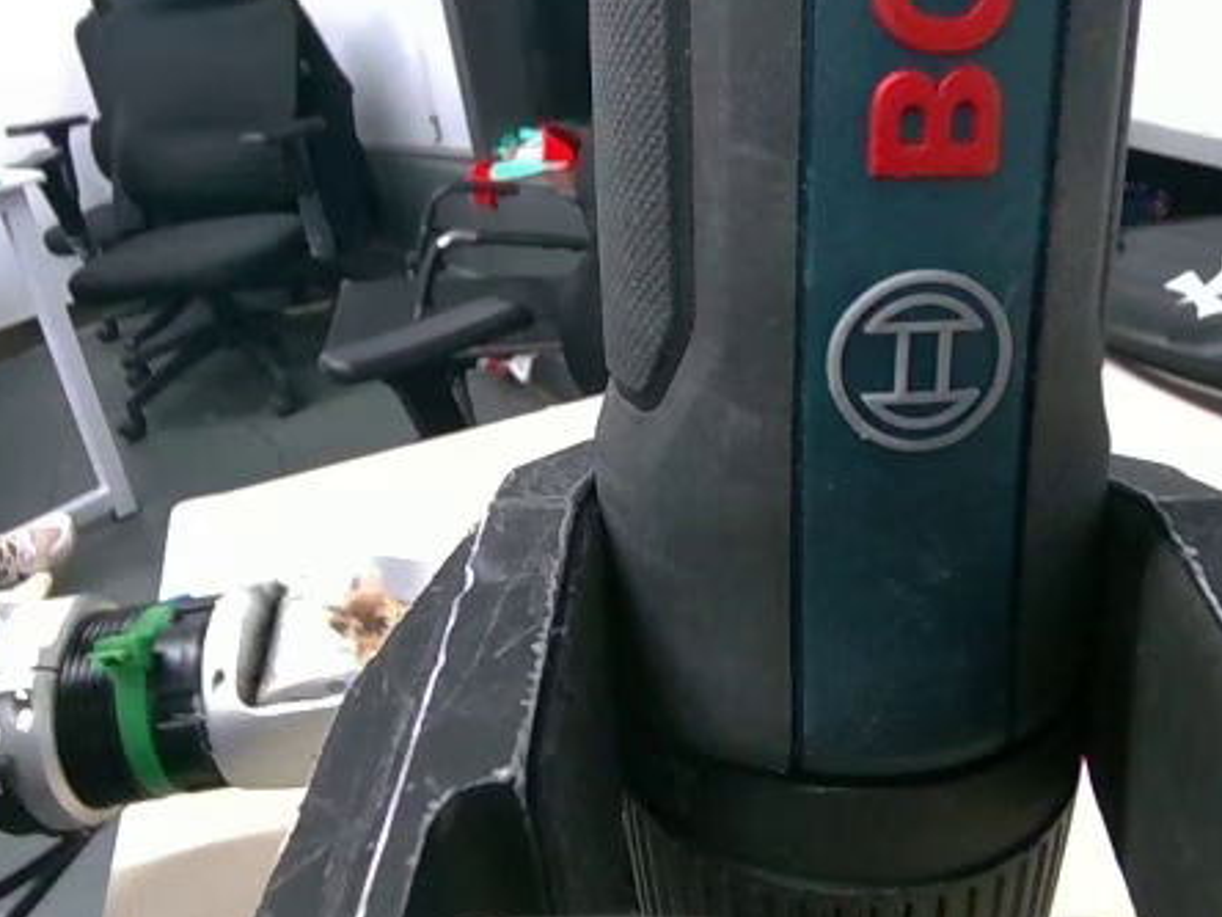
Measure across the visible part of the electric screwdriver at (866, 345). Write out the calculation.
Real size: about 3.2 cm
Endpoints: (607, 335), (1102, 356)
Size in pixels = sqrt((1102 - 607)^2 + (356 - 335)^2) = 495 px
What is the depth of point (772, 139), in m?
0.06
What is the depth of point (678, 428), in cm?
6.9
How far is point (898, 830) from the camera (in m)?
0.07
